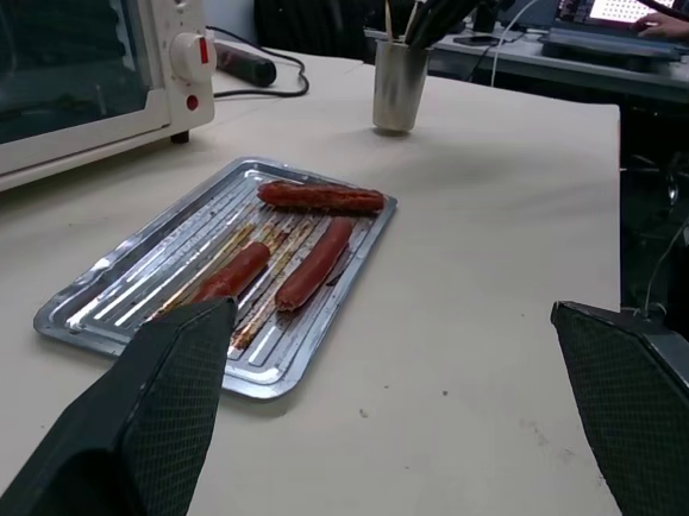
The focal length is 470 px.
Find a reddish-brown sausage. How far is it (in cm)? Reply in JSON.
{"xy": [235, 277], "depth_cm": 25.6}
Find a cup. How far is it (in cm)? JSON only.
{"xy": [401, 64], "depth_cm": 46.7}
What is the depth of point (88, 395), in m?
0.064
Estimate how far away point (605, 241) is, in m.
0.355
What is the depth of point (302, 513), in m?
0.165
